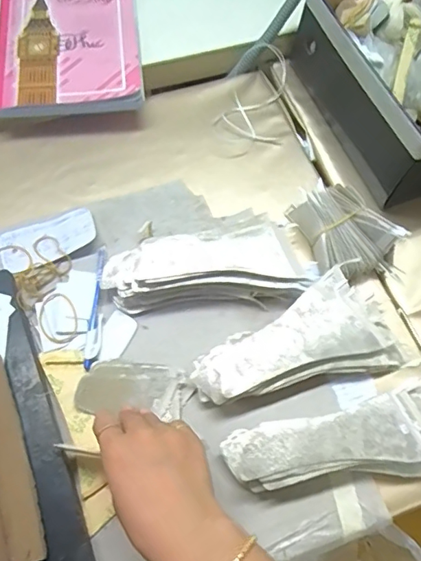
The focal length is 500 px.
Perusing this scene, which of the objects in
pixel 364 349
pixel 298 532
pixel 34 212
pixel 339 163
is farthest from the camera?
pixel 339 163

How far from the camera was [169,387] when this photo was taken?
1.516ft

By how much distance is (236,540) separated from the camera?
0.321 meters

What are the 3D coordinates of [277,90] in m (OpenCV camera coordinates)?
(0.083, -0.238, 0.630)

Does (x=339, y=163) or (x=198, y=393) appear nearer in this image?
(x=198, y=393)

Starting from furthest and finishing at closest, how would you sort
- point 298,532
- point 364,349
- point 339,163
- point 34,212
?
point 339,163, point 34,212, point 364,349, point 298,532

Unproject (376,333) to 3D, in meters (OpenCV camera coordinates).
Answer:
(0.154, 0.049, 0.472)

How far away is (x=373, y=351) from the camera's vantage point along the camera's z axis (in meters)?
0.466

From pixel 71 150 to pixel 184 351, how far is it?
0.276 metres

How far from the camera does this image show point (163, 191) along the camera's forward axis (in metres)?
0.563

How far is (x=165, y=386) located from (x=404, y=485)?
0.741 ft

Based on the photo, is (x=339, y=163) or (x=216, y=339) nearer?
(x=216, y=339)

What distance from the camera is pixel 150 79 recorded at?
23.78 inches

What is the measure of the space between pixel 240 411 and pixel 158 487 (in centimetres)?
14.8

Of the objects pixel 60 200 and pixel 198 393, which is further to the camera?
pixel 60 200

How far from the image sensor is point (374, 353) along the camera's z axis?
1.532 feet

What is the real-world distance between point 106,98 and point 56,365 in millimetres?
306

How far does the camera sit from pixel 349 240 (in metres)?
0.504

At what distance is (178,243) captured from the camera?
49.4cm

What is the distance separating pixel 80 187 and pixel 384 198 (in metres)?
0.342

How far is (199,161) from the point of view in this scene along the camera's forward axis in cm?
57.9

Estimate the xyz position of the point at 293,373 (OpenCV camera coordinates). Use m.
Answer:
(0.075, 0.083, 0.454)

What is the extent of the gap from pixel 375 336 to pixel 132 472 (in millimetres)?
254
